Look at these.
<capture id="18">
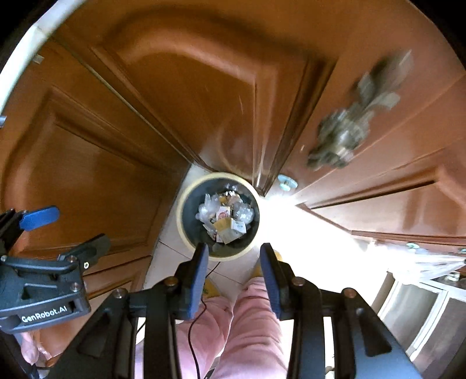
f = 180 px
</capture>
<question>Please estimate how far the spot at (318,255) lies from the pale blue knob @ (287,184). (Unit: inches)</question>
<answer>About 19.2 inches.</answer>
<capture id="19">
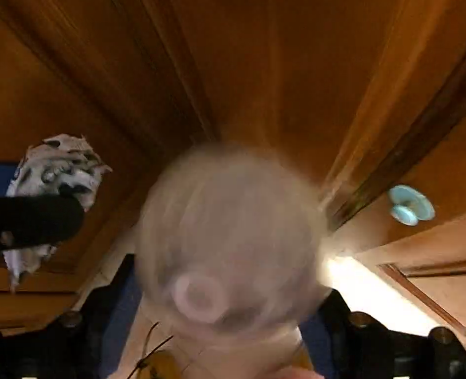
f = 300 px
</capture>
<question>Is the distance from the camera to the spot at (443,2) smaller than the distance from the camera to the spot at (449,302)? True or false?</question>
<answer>True.</answer>
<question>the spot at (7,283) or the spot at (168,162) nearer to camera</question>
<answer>The spot at (7,283).</answer>
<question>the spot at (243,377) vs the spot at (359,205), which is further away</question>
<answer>The spot at (243,377).</answer>
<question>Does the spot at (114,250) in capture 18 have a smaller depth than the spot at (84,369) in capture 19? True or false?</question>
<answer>False.</answer>
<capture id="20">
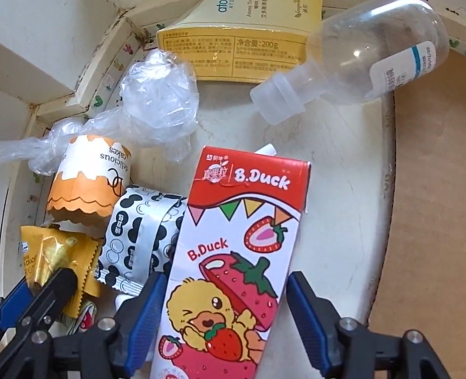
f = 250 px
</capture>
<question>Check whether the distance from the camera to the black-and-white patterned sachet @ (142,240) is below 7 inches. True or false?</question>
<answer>True.</answer>
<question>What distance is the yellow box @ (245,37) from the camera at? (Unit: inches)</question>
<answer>About 5.4 inches.</answer>
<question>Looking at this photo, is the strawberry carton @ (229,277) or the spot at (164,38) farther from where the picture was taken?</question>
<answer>The spot at (164,38).</answer>
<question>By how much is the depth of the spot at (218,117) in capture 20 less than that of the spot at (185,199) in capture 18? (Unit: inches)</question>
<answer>12.6 inches.</answer>
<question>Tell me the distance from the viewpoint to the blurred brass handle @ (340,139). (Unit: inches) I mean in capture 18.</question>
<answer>About 4.3 inches.</answer>
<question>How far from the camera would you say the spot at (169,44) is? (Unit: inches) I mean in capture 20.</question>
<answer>About 5.7 inches.</answer>
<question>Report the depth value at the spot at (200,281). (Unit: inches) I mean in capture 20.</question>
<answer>About 4.0 inches.</answer>
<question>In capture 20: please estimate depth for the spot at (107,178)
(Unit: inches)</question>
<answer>About 5.2 inches.</answer>
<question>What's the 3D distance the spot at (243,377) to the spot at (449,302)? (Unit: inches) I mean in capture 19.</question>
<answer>About 15.9 inches.</answer>
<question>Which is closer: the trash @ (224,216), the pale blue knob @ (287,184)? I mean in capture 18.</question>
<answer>The pale blue knob.</answer>
